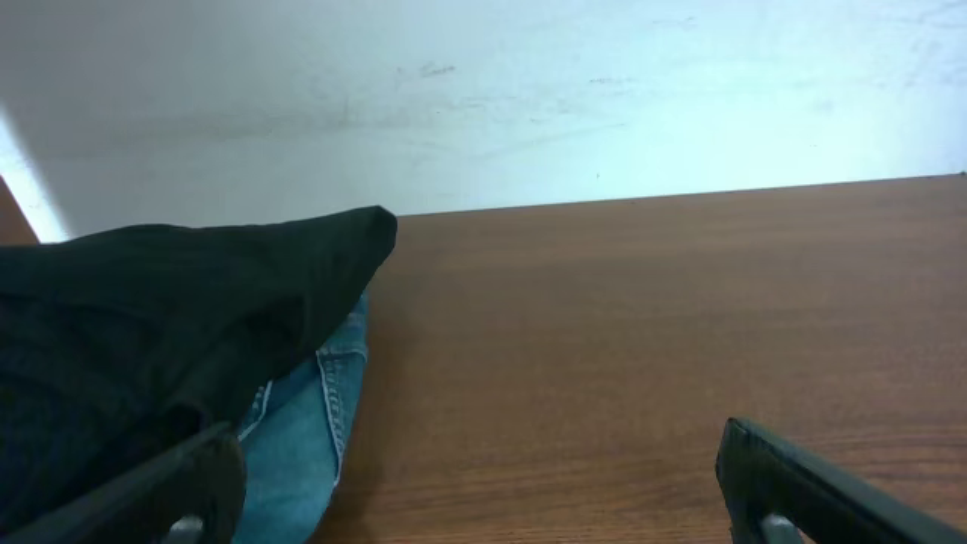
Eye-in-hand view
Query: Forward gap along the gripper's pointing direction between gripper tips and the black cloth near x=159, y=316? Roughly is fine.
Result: 14cm
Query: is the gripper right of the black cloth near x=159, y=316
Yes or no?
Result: Yes
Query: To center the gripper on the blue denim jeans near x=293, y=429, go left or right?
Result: Left
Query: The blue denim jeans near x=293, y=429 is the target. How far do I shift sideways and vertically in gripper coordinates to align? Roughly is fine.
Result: Left 11cm and down 13cm
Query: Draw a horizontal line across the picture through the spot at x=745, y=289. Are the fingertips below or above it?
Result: Below
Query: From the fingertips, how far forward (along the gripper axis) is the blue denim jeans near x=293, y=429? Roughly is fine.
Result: 14cm
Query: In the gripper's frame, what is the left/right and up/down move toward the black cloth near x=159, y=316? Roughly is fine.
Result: Left 16cm and down 6cm
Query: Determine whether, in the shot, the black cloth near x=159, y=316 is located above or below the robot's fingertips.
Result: Above
